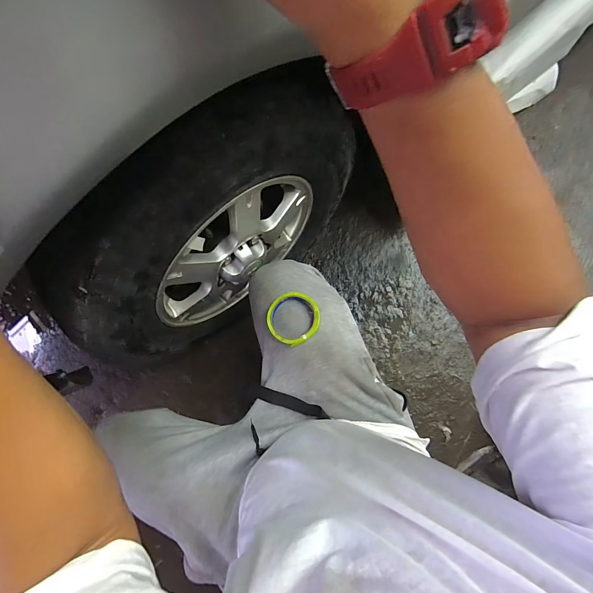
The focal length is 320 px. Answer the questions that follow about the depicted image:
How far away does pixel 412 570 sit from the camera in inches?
8.01

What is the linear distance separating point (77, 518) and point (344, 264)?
2.644ft

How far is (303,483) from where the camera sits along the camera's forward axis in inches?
14.69

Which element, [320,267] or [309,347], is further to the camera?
[320,267]

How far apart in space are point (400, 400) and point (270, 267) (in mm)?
343

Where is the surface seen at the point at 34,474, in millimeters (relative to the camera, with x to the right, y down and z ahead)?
(-169, 115, 197)

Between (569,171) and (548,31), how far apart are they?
0.36 metres

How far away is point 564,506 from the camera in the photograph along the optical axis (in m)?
0.18

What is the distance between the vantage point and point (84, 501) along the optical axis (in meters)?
0.22

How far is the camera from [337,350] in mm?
557

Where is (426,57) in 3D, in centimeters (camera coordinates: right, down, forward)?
(5.4, -9.8, 14.1)

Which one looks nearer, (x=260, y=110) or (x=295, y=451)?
(x=260, y=110)

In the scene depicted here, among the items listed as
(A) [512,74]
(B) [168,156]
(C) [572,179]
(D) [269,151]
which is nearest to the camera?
(B) [168,156]

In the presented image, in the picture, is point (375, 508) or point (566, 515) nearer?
point (566, 515)

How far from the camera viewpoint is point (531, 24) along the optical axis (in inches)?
27.14

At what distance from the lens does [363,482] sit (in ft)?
1.00

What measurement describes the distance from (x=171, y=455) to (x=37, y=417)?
41.9 centimetres

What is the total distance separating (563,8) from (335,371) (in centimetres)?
85.6

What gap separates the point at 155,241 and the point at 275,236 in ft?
1.00

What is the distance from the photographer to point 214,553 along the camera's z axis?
50.0 centimetres

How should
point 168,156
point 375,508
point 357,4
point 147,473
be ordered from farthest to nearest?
point 147,473
point 168,156
point 375,508
point 357,4

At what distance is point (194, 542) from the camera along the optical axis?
0.51m

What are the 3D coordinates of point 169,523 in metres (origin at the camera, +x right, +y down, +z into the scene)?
(-0.217, 0.387, 0.518)
